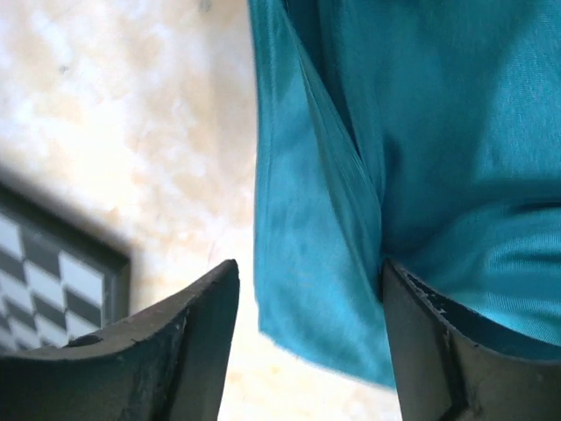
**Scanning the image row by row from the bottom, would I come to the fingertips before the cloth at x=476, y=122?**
Yes

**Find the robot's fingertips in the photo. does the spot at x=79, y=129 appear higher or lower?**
Higher

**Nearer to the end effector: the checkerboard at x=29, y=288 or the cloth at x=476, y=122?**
The cloth

